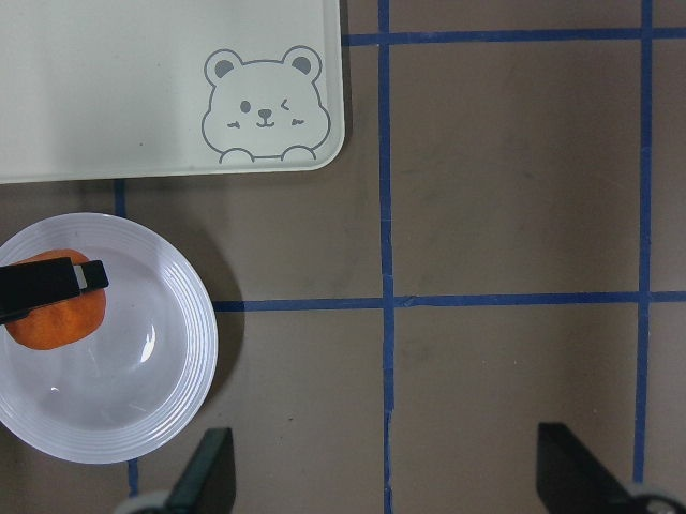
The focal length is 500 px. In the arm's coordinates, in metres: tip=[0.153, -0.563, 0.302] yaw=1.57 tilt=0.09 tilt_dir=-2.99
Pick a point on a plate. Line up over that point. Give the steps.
Plate: at (103, 398)
Where the gripper would land: (364, 316)
Offset right in the picture ≈ -0.244 m
Offset up in the picture ≈ -0.073 m
Picture right, in the arm's axes = (cos(yaw), sin(yaw)) = (cos(1.57), sin(1.57)) = (0.001, 1.000)
Picture up, in the arm's axes = (-sin(yaw), cos(yaw)) = (-1.000, 0.001)
Move = offset right × picture right + offset up × picture up = -0.244 × (0.001, 1.000) + (-0.073) × (-1.000, 0.001) = (0.073, -0.244) m
Goal = tip + move = (0.153, -0.563) + (0.073, -0.244) = (0.226, -0.807) m
Length of the move = √(0.073² + (-0.244)²) = 0.255 m
Lined up before the move (within 0.02 m)? 0.255 ≥ 0.02, so no
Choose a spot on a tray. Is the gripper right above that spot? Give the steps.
Tray: at (153, 88)
Where the gripper would land: (364, 316)
Offset right in the picture ≈ -0.187 m
Offset up in the picture ≈ 0.211 m
Picture right, in the arm's axes = (cos(yaw), sin(yaw)) = (cos(1.57), sin(1.57)) = (0.001, 1.000)
Picture up, in the arm's axes = (-sin(yaw), cos(yaw)) = (-1.000, 0.001)
Move = offset right × picture right + offset up × picture up = -0.187 × (0.001, 1.000) + 0.211 × (-1.000, 0.001) = (-0.211, -0.187) m
Goal = tip + move = (0.153, -0.563) + (-0.211, -0.187) = (-0.058, -0.750) m
Length of the move = √((-0.211)² + (-0.187)²) = 0.282 m
Lined up (within 0.02 m)? 0.282 ≥ 0.02, so no
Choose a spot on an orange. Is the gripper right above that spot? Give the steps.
Orange: at (56, 326)
Where the gripper would land: (364, 316)
Offset right in the picture ≈ -0.214 m
Offset up in the picture ≈ 0.013 m, ignoring height (the point only appears below the landing spot because of the viewpoint)
Picture right, in the arm's axes = (cos(yaw), sin(yaw)) = (cos(1.57), sin(1.57)) = (0.001, 1.000)
Picture up, in the arm's axes = (-sin(yaw), cos(yaw)) = (-1.000, 0.001)
Move = offset right × picture right + offset up × picture up = -0.214 × (0.001, 1.000) + 0.013 × (-1.000, 0.001) = (-0.013, -0.214) m
Goal = tip + move = (0.153, -0.563) + (-0.013, -0.214) = (0.140, -0.777) m
Length of the move = √((-0.013)² + (-0.214)²) = 0.214 m
Lined up (within 0.02 m)? 0.214 ≥ 0.02, so no
